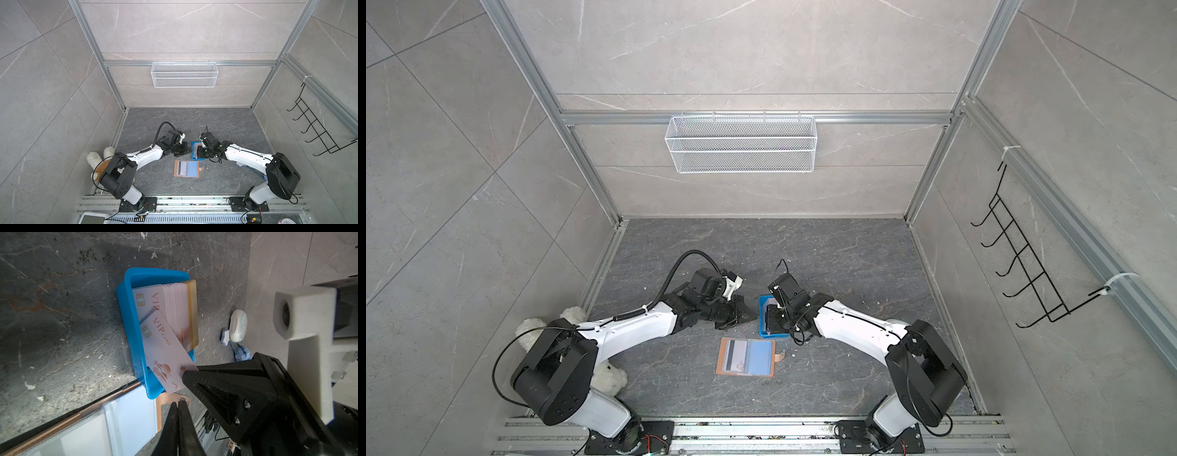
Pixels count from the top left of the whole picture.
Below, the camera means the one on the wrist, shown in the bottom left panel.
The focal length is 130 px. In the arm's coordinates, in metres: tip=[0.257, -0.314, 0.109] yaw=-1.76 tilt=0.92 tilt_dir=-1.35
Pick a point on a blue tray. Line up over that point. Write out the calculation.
Blue tray: at (129, 319)
Where the gripper would land: (120, 375)
Gap right in the image ~ -0.002 m
Gap up in the image ~ 0.065 m
Image right, in the arm's axes = (cos(yaw), sin(yaw)) = (cos(-1.76), sin(-1.76)) = (-0.188, -0.982)
Image up, in the arm's axes = (-sin(yaw), cos(yaw)) = (0.982, -0.188)
Move = gap right * image right + gap up * image up = -0.002 * (-0.188, -0.982) + 0.065 * (0.982, -0.188) = (0.064, -0.010) m
Goal = tip + move = (0.257, -0.314) + (0.064, -0.010) = (0.321, -0.324) m
Distance to move = sqrt(0.064**2 + (-0.010)**2) = 0.065 m
Lined up before moving (within 0.02 m)? 0.065 >= 0.02, so no
